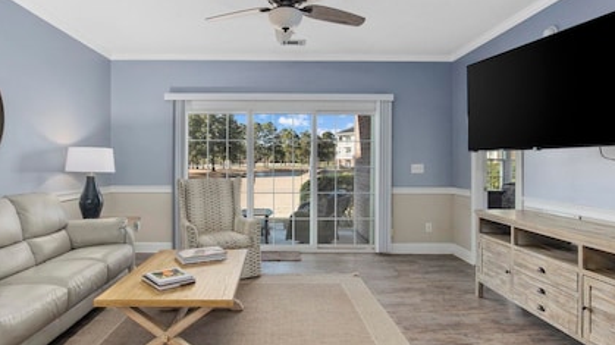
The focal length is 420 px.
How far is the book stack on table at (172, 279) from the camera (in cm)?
251.6
